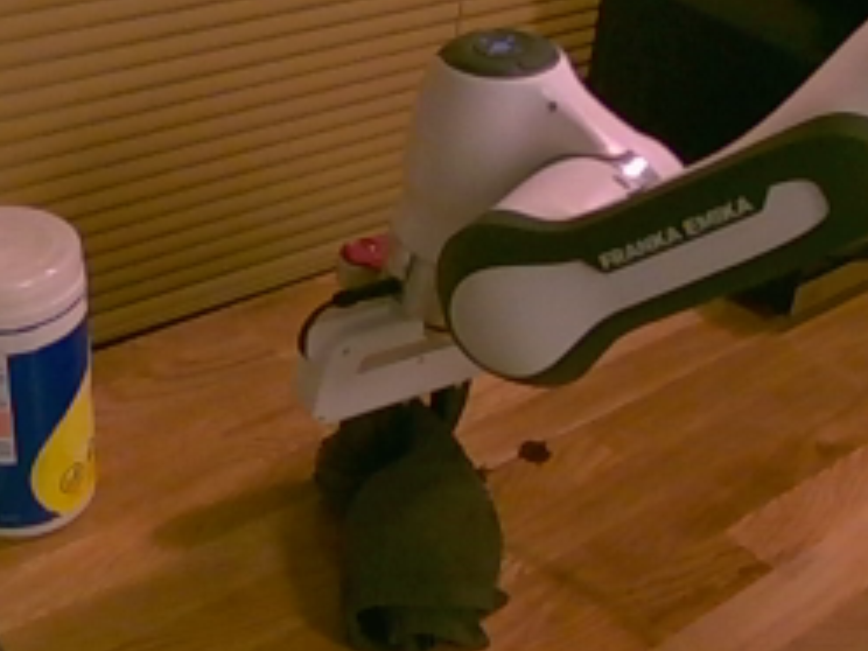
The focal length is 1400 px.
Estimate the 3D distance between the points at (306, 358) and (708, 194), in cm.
32.2
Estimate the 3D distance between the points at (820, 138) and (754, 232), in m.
0.053
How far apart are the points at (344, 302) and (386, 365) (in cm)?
6.1
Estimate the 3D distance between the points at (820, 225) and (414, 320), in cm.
30.8
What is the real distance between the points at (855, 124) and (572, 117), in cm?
19.3
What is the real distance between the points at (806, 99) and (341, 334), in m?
0.330
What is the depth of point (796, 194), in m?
0.630
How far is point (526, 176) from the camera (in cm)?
80.1
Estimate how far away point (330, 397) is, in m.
0.884
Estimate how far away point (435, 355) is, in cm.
91.2
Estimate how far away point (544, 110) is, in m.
0.774
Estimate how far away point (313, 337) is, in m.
0.863
